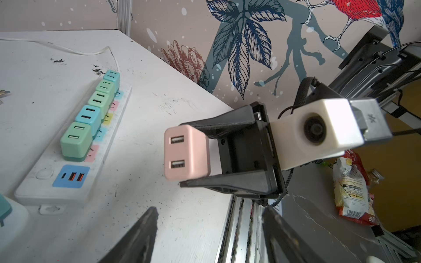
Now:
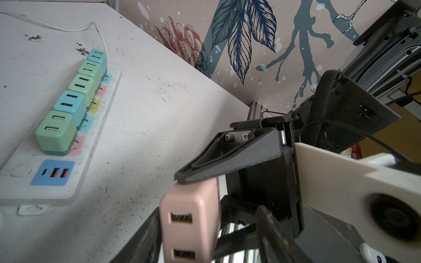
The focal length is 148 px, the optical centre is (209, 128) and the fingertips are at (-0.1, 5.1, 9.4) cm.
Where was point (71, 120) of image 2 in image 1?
[89, 130]
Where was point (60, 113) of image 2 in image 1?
[81, 124]
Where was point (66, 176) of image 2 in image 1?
[82, 179]
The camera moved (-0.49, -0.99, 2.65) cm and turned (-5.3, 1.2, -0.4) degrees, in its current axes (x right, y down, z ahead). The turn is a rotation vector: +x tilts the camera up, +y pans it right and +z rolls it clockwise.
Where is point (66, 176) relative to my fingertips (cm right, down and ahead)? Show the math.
Match in image 1: (82, 179)
Lens distortion: small
Without the rotation = (82, 179) rotated by (5.3, -1.2, 0.4) degrees = (80, 164)
Parallax in x = 80 - 66 = 14 px
Pixels from centre = 80 - 209 = -129 px
Depth = (focal length * move right - pixels from centre * move ahead) / parallax = (148 * (-0.49) - (-129) * 2.65) / 14 = (-72.52 - (-341.85)) / 14 = 269.33 / 14 = 19.2 cm
Right of the camera ~ -18.6 cm
Down from the camera ~ 5.9 cm
From the fingertips = (right, down, depth) - fingertips = (-18.6, 5.9, 19.2) - (-0.1, 5.1, 9.4) = (-18.5, 0.8, 9.8) cm
Between the fingers? no
